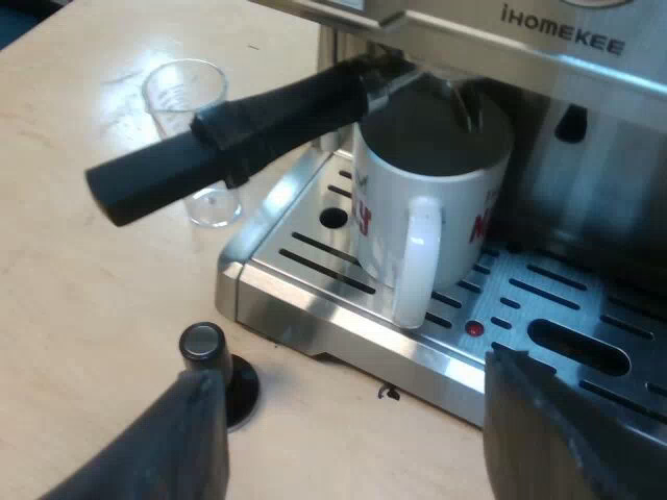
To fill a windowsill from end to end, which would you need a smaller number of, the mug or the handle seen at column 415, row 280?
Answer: the mug
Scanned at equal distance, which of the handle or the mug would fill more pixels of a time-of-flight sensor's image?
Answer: the mug
